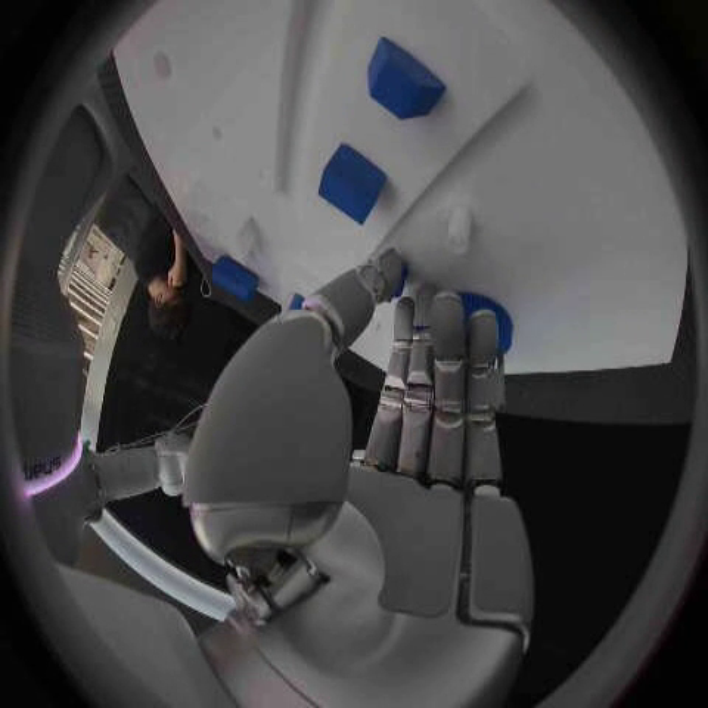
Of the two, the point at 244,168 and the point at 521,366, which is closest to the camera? The point at 244,168
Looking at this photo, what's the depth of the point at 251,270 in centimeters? 22.7 cm
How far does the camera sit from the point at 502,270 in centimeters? 8.7 cm
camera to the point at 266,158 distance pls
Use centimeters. 7.7 cm
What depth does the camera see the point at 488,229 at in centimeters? 7.3 cm
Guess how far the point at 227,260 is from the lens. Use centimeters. 21.3 cm
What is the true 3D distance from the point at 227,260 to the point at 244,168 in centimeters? 15.9 cm
